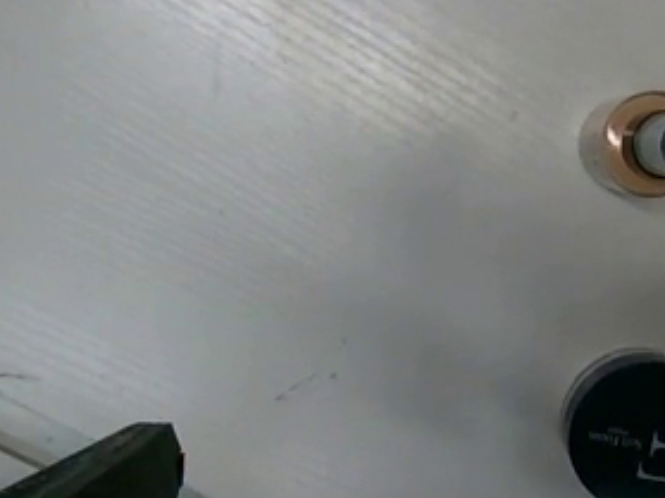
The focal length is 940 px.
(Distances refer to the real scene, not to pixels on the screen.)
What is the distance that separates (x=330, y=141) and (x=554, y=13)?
100mm

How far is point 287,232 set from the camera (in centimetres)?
38.4

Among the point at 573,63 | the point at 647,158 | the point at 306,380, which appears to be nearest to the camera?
the point at 647,158

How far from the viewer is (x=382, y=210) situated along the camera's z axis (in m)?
0.38

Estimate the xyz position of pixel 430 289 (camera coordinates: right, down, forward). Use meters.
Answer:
(0.040, 0.017, 0.380)

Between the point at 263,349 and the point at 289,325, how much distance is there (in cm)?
1.5

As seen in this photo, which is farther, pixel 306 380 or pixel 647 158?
pixel 306 380

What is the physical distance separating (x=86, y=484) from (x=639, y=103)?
24.9 centimetres

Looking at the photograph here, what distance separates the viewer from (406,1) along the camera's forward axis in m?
0.37

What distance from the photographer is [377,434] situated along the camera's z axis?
389 millimetres

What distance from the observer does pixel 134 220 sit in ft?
1.28

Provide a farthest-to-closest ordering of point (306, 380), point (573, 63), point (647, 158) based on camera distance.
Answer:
point (306, 380), point (573, 63), point (647, 158)

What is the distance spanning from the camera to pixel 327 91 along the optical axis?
37.7 cm

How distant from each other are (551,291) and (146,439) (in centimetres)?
26.2

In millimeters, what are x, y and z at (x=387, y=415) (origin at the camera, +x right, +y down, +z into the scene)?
(23, 70, 388)

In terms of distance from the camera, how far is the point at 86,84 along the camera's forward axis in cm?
38.7

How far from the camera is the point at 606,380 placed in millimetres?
352

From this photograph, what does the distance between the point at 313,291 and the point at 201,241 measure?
49 millimetres

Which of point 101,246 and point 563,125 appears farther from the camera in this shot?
point 101,246

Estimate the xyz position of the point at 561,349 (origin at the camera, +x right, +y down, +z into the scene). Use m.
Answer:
(0.094, 0.041, 0.376)

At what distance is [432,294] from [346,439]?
0.234 feet

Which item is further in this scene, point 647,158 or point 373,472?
point 373,472

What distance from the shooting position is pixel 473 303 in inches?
14.91
